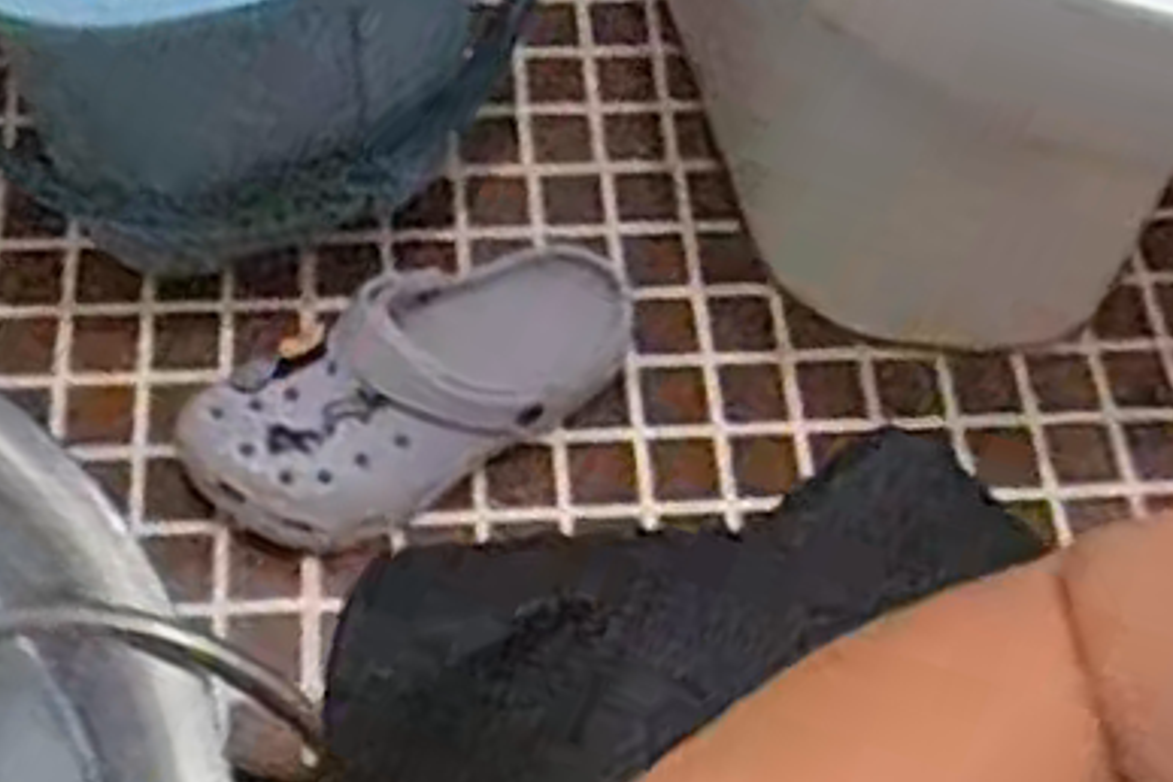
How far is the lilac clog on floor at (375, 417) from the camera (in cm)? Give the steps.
Edge pixels: (217, 512), (610, 262)
Actual size ≈ 23.6 cm
Size in the image = √((610 - 217)² + (512 - 262)²) = 466 px
Focal length ≈ 1740 px
Distance = focal length × actual size / size in the image = 1740 × 23.6 / 466 = 88.1 cm
